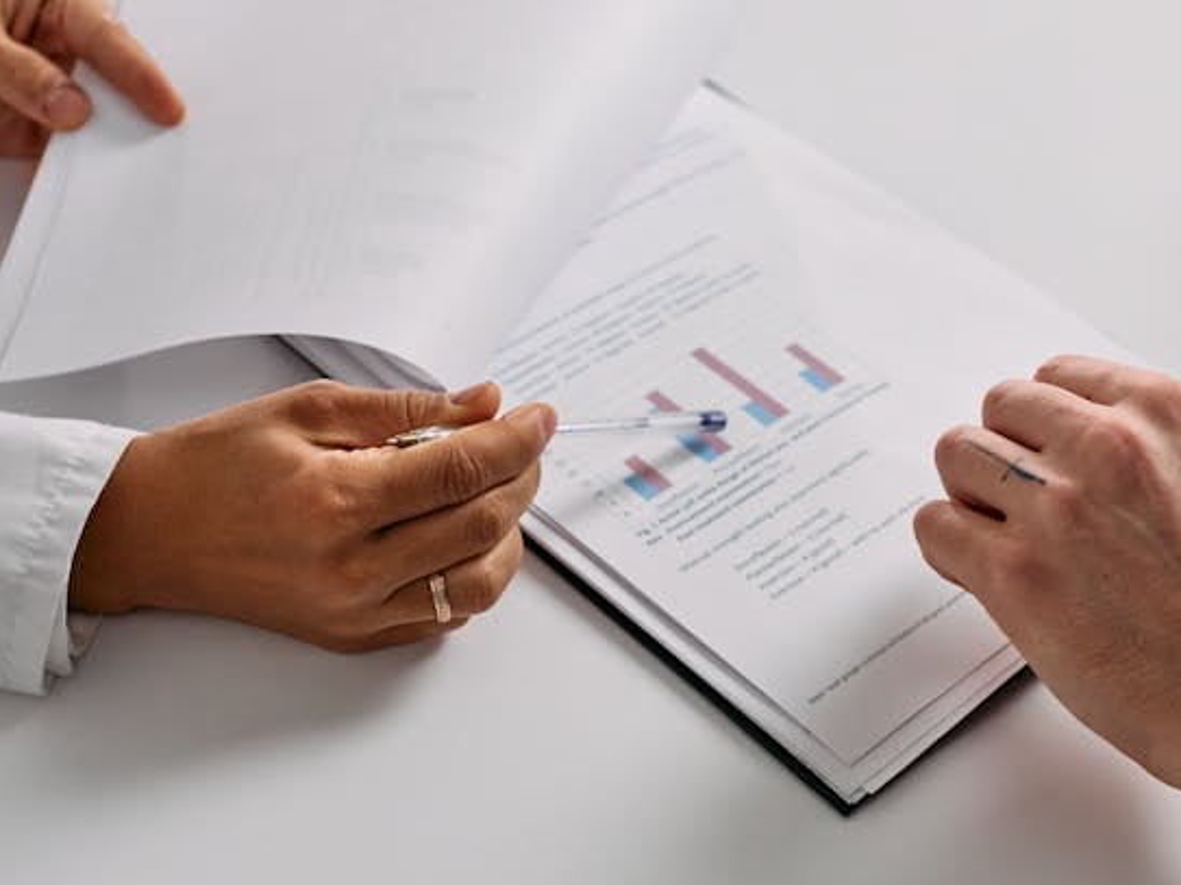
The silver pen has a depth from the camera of 924 mm.
